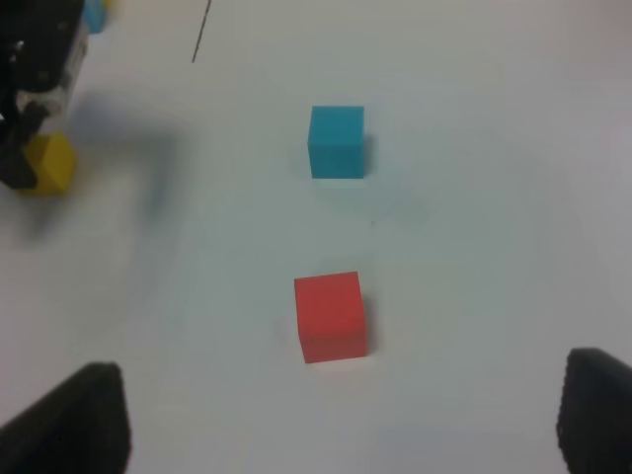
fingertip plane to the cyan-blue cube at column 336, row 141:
0.336 m
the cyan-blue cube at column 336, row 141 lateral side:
Right
